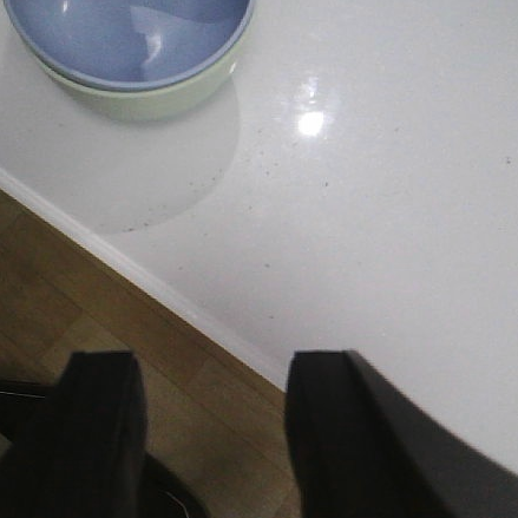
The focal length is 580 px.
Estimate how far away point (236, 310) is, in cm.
31.2
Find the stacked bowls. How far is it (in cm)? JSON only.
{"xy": [129, 24], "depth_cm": 36.5}
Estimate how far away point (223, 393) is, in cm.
105.1
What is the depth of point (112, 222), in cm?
33.6
